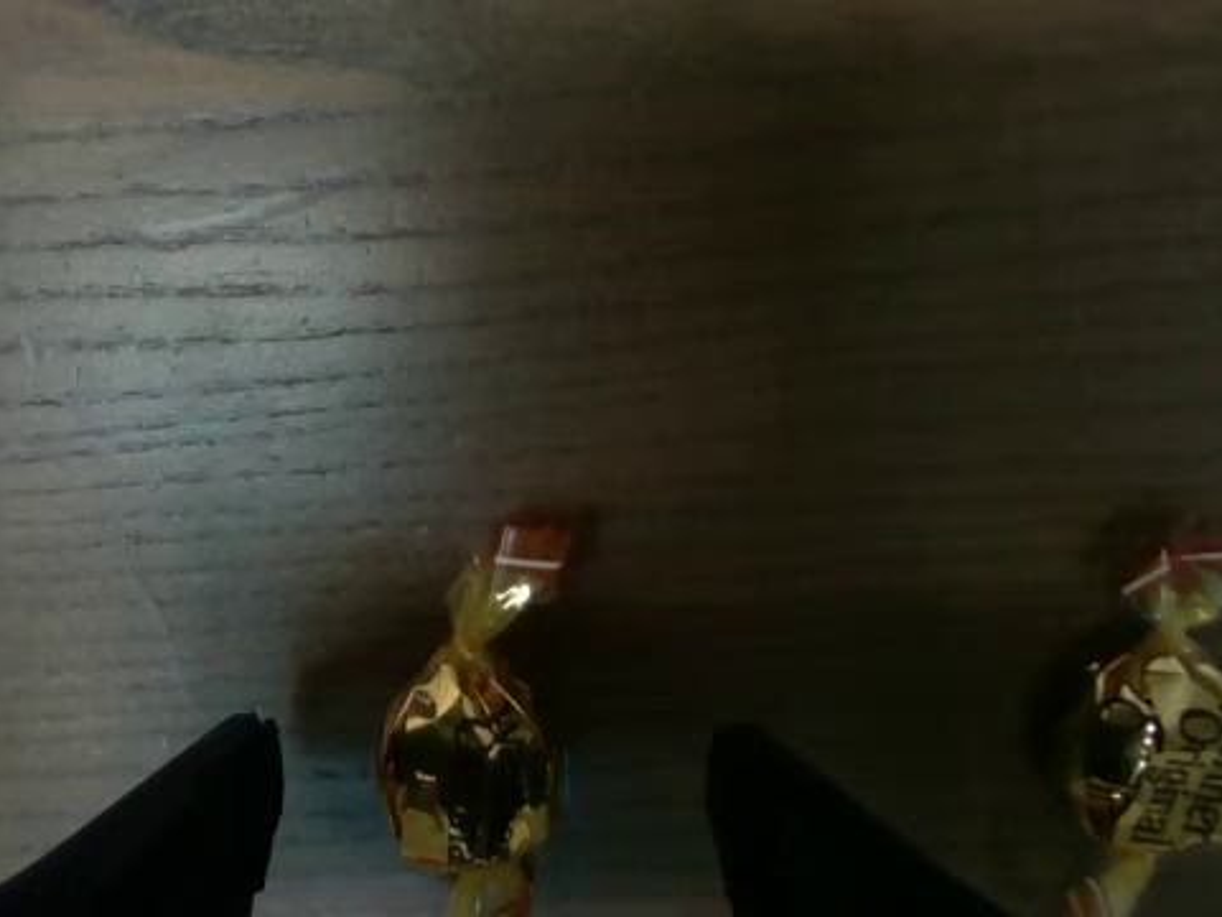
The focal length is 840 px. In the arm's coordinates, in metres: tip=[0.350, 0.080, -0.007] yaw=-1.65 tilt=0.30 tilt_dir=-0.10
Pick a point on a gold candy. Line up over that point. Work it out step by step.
Gold candy: at (464, 750)
Where the gripper would land: (507, 705)
Error right in the image ≈ -0.004 m
Error up in the image ≈ 0.005 m, ignoring height (the point only appears below the landing spot because of the viewpoint)
Image right, in the arm's axes = (cos(yaw), sin(yaw)) = (cos(-1.65), sin(-1.65)) = (-0.079, -0.997)
Image up, in the arm's axes = (-sin(yaw), cos(yaw)) = (0.997, -0.079)
Move = error right · image right + error up · image up = -0.004 · (-0.079, -0.997) + 0.005 · (0.997, -0.079) = (0.005, 0.004) m
Target = tip + move = (0.350, 0.080) + (0.005, 0.004) = (0.355, 0.084) m
Length of the move = √(0.005² + 0.004²) = 0.006 m
Lined up already (within 0.02 m)? 0.006 < 0.02, so yes
